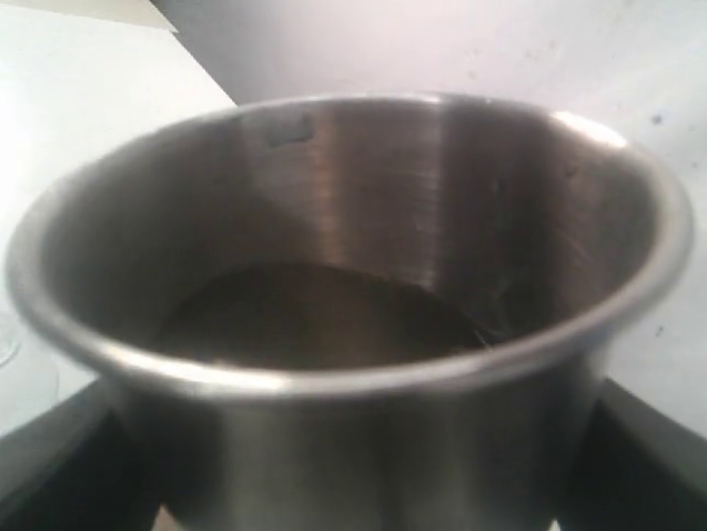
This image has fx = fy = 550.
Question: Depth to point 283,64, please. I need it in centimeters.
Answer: 87.2

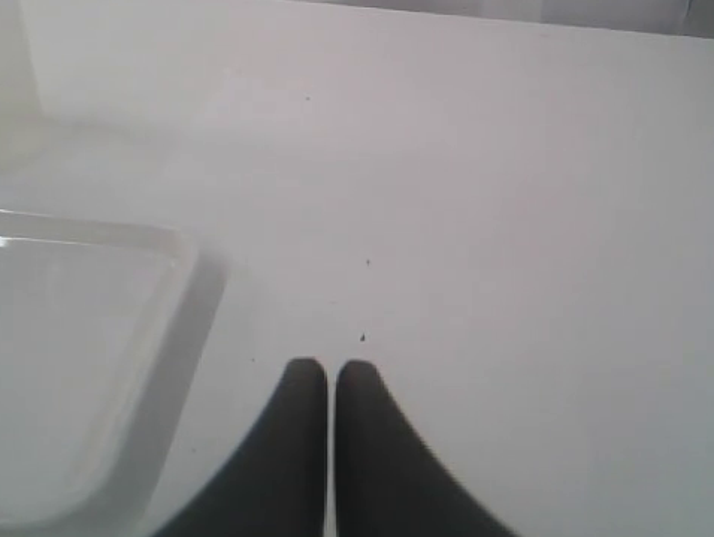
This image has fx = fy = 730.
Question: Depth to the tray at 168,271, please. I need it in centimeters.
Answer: 38.4

